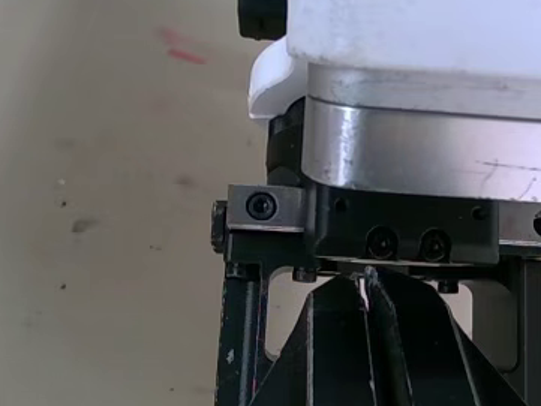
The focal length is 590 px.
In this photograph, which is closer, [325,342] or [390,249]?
[325,342]

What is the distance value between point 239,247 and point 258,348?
2.0cm

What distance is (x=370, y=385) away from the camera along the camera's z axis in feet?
0.208

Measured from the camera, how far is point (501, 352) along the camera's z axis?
4.69 inches

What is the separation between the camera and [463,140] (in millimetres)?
66

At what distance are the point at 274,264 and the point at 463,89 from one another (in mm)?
60

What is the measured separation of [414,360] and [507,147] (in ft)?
0.086

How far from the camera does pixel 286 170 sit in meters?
0.118

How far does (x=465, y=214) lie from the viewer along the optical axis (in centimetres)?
9.9

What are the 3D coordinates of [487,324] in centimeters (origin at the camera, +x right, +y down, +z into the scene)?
(4.8, 2.7, 12.5)

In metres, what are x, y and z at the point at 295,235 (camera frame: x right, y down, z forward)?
(0.005, 0.006, 0.112)

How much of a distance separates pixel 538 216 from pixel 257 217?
0.179 ft

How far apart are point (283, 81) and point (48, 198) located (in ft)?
0.403

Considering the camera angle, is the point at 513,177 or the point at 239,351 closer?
the point at 513,177

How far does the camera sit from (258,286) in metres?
0.116

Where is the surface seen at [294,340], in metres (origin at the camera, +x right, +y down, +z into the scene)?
(0.003, 0.018, 0.076)

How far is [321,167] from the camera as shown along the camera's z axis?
7.0 centimetres

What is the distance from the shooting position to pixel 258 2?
0.123 meters

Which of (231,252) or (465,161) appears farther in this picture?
(231,252)

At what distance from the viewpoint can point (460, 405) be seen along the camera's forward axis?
0.060m

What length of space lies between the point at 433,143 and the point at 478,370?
27mm
